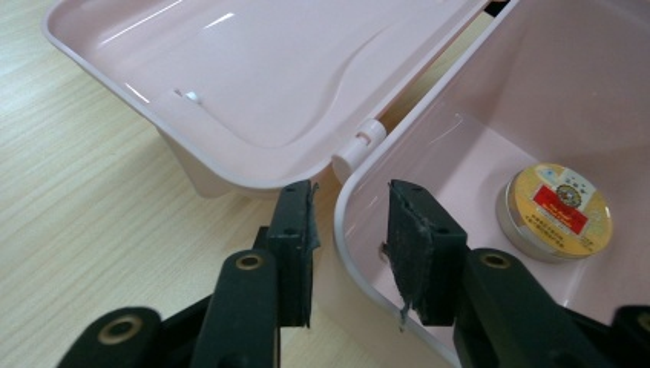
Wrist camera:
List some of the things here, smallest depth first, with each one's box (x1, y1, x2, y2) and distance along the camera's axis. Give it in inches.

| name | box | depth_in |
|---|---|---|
| pink plastic box | [43, 0, 650, 366] | 6.2 |
| yellow round tin | [497, 163, 613, 262] | 9.0 |

